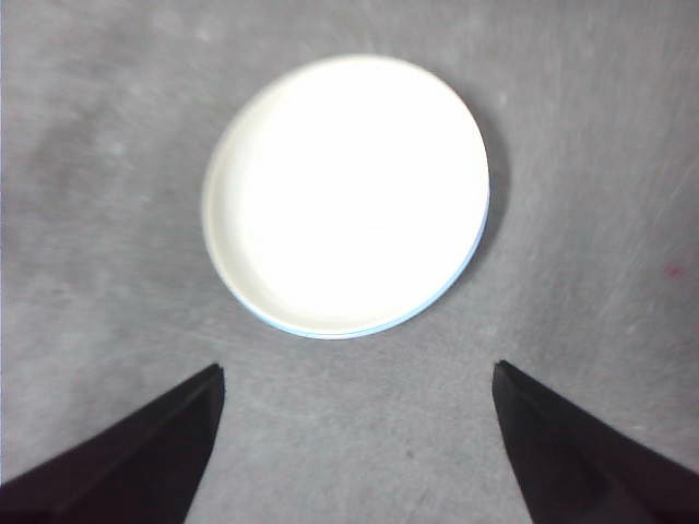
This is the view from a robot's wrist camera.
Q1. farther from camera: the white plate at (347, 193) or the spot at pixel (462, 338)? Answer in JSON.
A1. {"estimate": "white plate at (347, 193)"}

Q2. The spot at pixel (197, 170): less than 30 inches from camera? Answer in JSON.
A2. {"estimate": true}

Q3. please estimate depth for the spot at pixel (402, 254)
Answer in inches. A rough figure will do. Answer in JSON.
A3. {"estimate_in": 13}

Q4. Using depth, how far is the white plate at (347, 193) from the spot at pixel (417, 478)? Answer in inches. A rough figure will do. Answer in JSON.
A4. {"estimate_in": 8}

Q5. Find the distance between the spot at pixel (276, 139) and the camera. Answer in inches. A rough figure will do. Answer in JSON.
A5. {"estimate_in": 15}

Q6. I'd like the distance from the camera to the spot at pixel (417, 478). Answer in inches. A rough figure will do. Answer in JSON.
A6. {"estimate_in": 12}

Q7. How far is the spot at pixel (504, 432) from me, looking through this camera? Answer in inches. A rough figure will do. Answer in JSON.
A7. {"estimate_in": 5}

